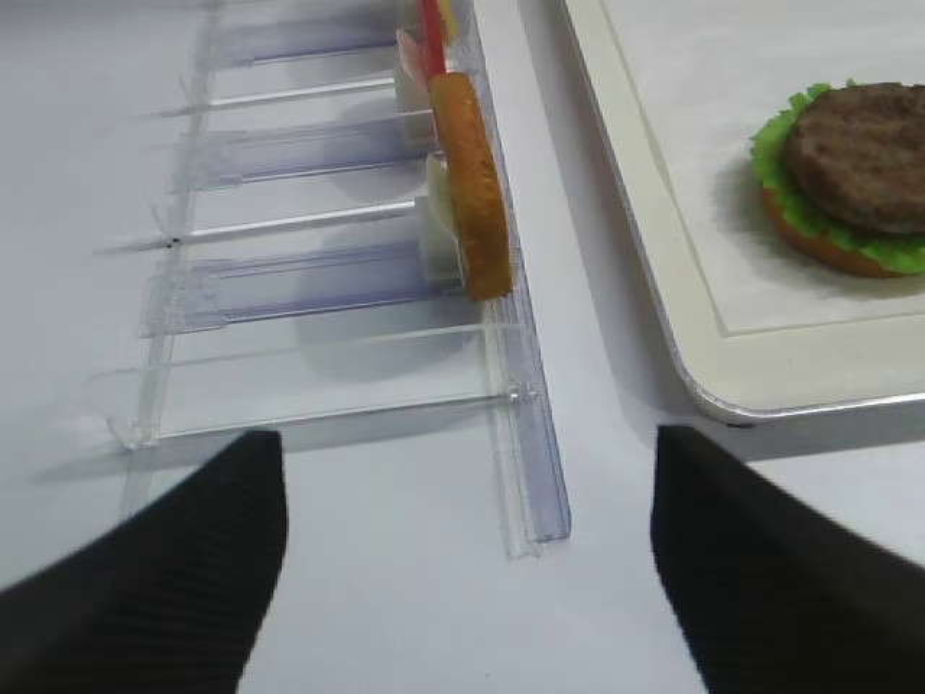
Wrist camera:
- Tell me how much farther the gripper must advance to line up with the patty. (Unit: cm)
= 22.4
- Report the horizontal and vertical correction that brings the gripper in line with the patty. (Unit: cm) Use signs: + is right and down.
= (17.8, -2.4)
